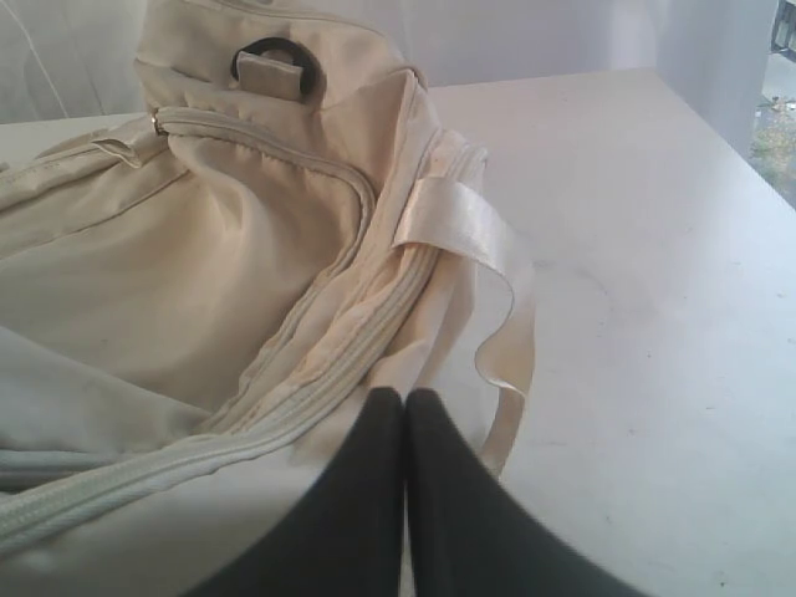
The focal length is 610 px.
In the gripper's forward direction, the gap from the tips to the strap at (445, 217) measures 139 mm.
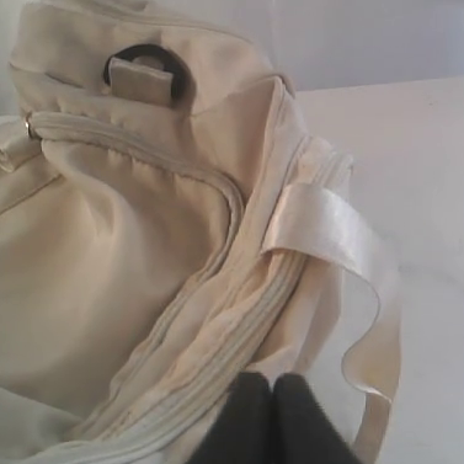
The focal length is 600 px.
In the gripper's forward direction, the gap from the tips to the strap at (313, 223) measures 139 mm.
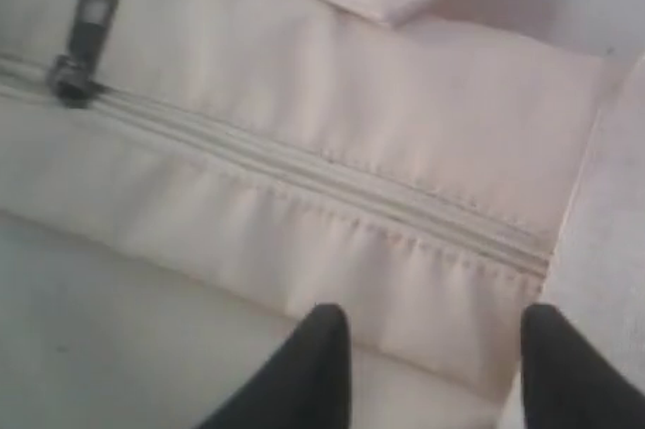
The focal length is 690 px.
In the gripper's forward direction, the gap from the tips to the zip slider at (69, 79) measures 95 mm.
